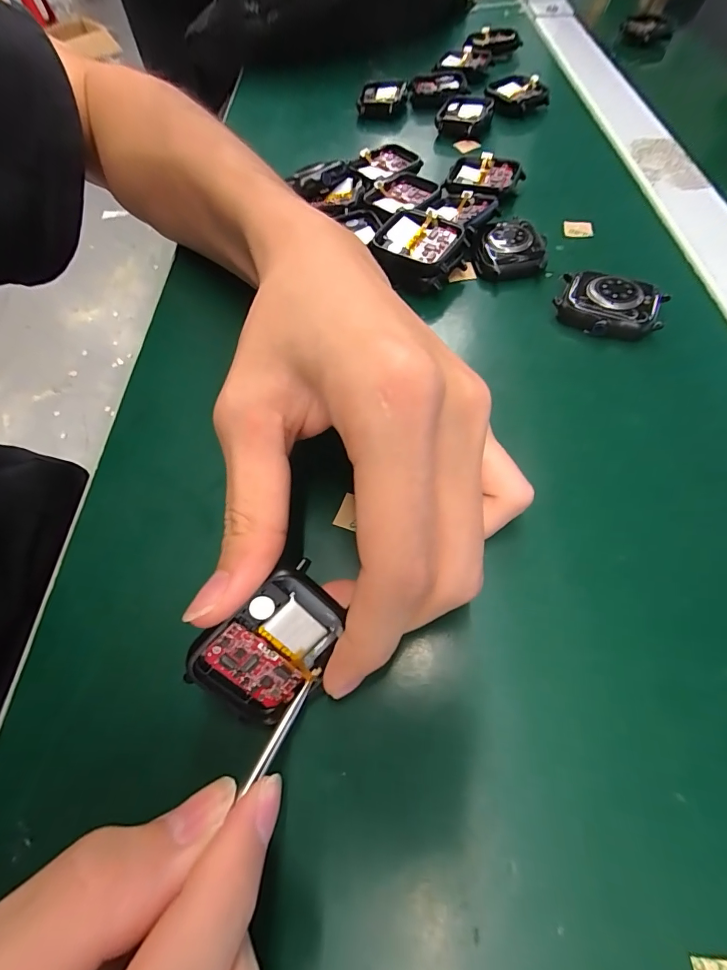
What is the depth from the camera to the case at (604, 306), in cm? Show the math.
Edge pixels: (552, 301), (663, 324)
Real size parallel to the image plane ≈ 5.5 cm
Apparent size = √((663 − 552)² + (324 − 301)²) = 113 px
Focal length ≈ 400 px
Distance = focal length × real size / apparent size = 400 × 5.5 / 113 = 19.5 cm
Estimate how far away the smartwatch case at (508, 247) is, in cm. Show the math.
Edge pixels: (470, 251), (546, 251)
Real size parallel to the image plane ≈ 4.2 cm
Apparent size = 546 − 470 = 76 px
Distance = focal length × real size / apparent size = 400 × 4.2 / 76 = 22.1 cm
